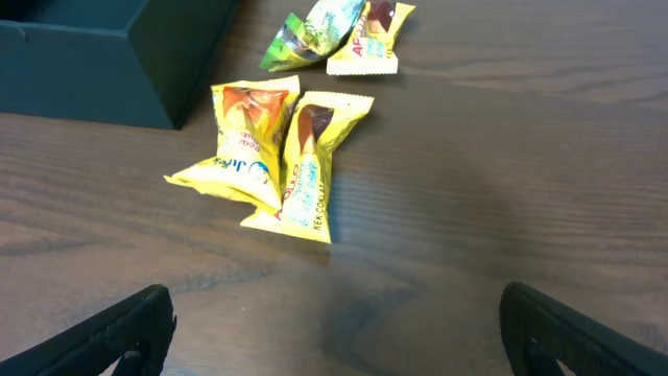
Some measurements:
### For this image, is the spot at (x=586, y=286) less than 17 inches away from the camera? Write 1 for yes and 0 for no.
1

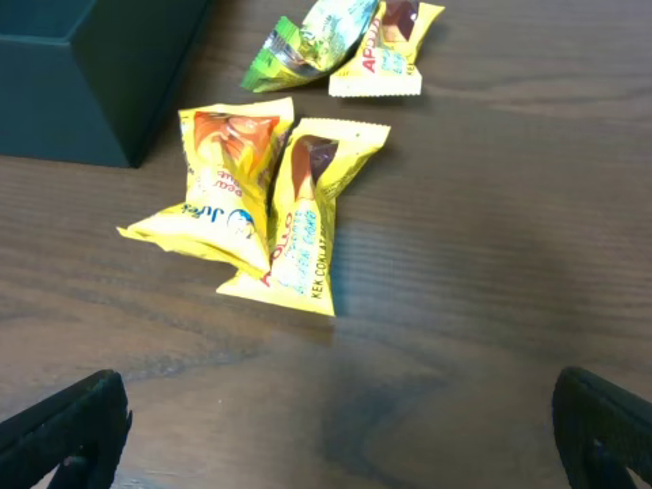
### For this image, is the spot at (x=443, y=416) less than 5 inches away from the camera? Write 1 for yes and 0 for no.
0

